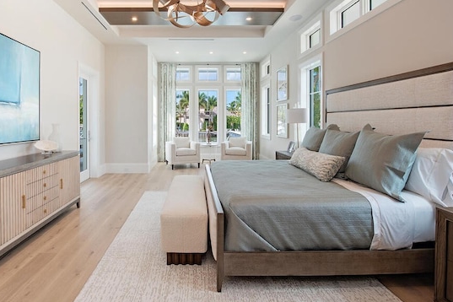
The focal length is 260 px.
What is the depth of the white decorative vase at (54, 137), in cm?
348.0
